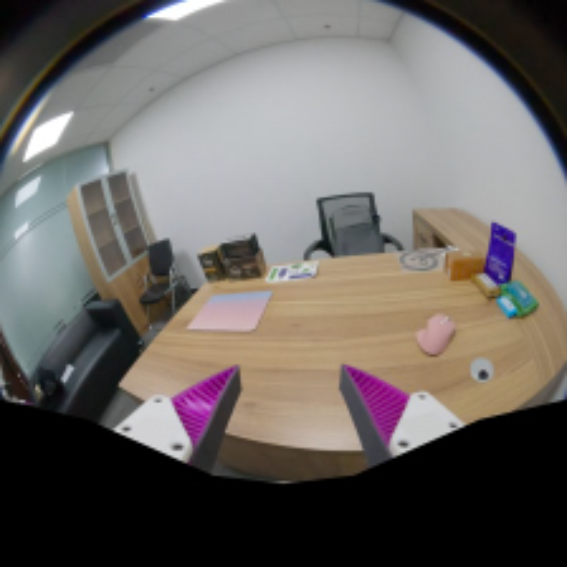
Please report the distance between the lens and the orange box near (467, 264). About 51.8 cm from the camera.
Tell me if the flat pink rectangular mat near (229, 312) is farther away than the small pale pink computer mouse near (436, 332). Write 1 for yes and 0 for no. 1
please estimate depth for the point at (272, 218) Roughly 203.5 cm.
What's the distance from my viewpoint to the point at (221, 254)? I'd estimate 93.9 cm.
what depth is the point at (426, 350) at It's roughly 37.8 cm from the lens.
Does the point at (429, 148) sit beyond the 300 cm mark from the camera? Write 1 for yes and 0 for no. 0
